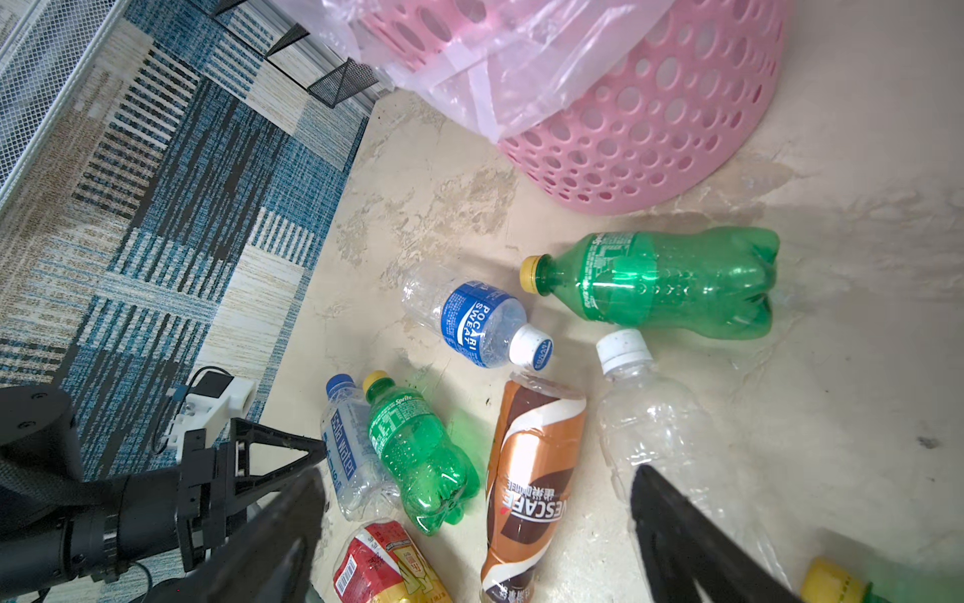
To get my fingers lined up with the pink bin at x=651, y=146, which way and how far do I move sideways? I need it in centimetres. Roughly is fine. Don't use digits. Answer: Right: eleven centimetres.
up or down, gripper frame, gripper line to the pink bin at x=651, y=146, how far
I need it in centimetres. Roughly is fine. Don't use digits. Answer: Up: seven centimetres.
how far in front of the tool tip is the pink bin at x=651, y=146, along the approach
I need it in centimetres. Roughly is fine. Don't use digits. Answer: Seventeen centimetres.
